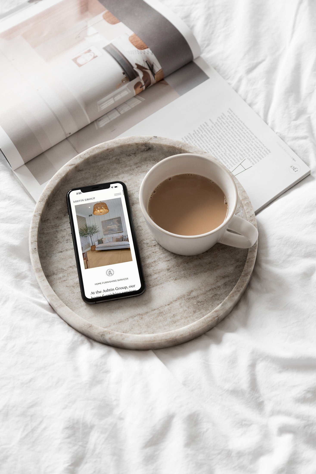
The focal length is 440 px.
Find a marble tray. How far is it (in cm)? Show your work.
Position in the image: (165, 273)
Edges: (52, 178), (213, 326)
Size in the image = √((213 - 52)² + (326 - 178)²) = 219 px
Actual size ≈ 26.3 cm
Distance from the camera = focal length · actual size / size in the image = 440 · 26.3 / 219 = 52.8 cm
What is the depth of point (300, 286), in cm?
52.0
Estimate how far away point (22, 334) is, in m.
0.487
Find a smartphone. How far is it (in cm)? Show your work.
Position in the image: (105, 242)
Edges: (94, 185), (115, 298)
Size in the image = √((115 - 94)² + (298 - 185)²) = 115 px
Actual size ≈ 14.0 cm
Distance from the camera = focal length · actual size / size in the image = 440 · 14.0 / 115 = 53.6 cm
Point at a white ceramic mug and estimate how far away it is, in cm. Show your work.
Position in the image: (203, 238)
Edges: (155, 164), (248, 248)
Size in the image = √((248 - 155)² + (248 - 164)²) = 125 px
Actual size ≈ 14.0 cm
Distance from the camera = focal length · actual size / size in the image = 440 · 14.0 / 125 = 49.3 cm
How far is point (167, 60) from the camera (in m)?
0.657
